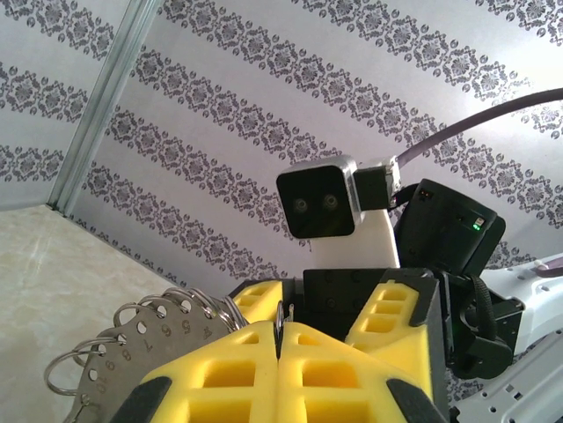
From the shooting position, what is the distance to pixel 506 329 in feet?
0.876

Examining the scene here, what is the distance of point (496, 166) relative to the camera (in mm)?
636

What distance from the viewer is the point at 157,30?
2.277 feet

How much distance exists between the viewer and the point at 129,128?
730mm

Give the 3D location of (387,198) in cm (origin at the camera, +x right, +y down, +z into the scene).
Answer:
(5.9, -0.8, 18.4)

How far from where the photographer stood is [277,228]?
2.327ft

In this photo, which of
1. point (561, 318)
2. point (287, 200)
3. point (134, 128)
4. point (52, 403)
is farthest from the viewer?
point (134, 128)

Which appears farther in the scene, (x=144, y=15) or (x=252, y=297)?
(x=144, y=15)

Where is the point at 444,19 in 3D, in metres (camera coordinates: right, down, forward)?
(0.304, -0.349, 0.615)

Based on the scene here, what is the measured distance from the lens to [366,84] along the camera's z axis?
65.0 centimetres

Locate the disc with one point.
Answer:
[124,353]

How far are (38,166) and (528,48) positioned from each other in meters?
0.933

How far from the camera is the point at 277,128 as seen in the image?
0.685 m

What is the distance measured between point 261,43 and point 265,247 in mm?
401

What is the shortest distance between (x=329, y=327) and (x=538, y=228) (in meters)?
0.643

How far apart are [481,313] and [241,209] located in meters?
0.520

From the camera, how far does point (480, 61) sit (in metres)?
0.616

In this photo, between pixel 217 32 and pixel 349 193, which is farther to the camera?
pixel 217 32
